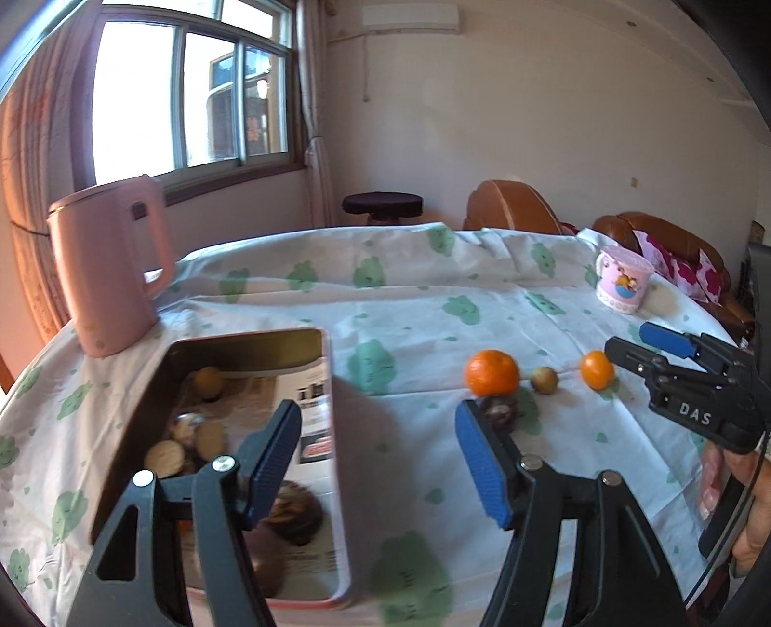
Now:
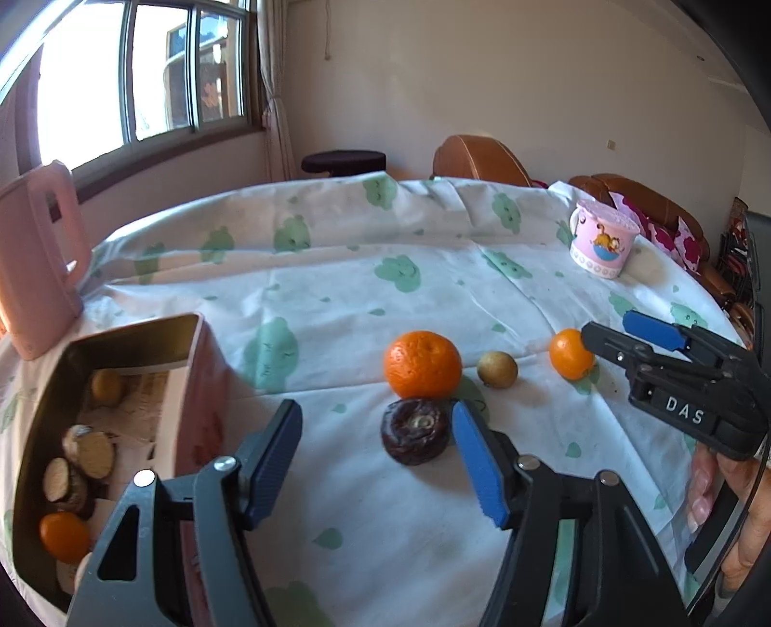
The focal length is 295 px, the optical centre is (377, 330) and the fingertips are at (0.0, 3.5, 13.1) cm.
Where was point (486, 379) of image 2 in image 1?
[536, 386]
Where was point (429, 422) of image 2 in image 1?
[504, 409]
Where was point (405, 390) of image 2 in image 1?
[484, 389]
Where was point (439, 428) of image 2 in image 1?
[511, 412]
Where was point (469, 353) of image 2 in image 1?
[521, 369]
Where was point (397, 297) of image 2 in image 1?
[464, 328]
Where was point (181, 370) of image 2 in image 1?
[292, 376]
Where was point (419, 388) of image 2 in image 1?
[494, 388]
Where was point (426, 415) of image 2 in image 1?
[501, 405]
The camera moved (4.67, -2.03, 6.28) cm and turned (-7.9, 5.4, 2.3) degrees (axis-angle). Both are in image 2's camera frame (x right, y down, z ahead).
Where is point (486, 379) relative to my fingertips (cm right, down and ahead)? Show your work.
Match in image 1: (536, 386)
Lens distortion: too large to triangulate
Estimated depth ≈ 17.9 cm
Right of the camera ≈ 7.0 cm
Down from the camera ≈ 3.2 cm
Offset = (right, down, depth) - fingertips = (7.0, 3.2, 17.9) - (0.0, 3.5, 13.1) = (7.0, -0.3, 4.8) cm
If I closed now, would that point be between the fingertips? no
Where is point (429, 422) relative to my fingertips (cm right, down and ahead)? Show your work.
Match in image 1: (504, 409)
Lens distortion: too large to triangulate
Estimated depth ≈ 14.2 cm
Right of the camera ≈ 2.6 cm
Down from the camera ≈ 4.6 cm
Offset = (right, down, depth) - fingertips = (2.6, 4.6, 14.2) - (0.0, 3.5, 13.1) = (2.6, 1.1, 1.1) cm
If I closed now, would that point be between the fingertips? maybe
